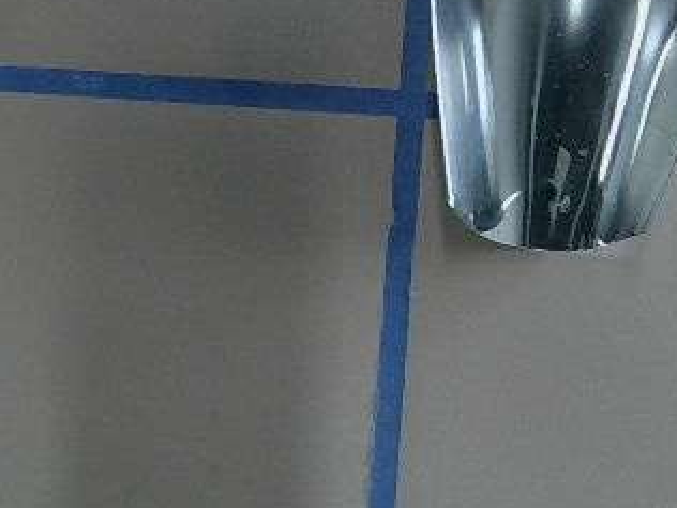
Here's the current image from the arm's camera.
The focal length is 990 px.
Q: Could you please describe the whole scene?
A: A plain grey-brown surface is marked with two strips of blue tape that cross each other, one running roughly across and the other roughly up and down. At the upper right, a shiny, curved metal object that looks like a scoop extends into view and covers part of the tape. The rest of the surface is empty apart from some soft shadows.
Q: Estimate the distance between the camera and the steel scoop seen at x=583, y=67. I need it in centimeters.
A: 32.4cm.
Q: How far is the point at x=367, y=91 from me, looking through this camera? I need it in centimeters.
A: 36.1cm.
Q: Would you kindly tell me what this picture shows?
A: It shows a shiny, scoop-like metal piece at the upper right over a plain grey-brown surface marked with crossing strips of blue tape.
Q: does the camera sit more than 23cm from the point at x=39, y=455
Yes or no?
A: Yes.
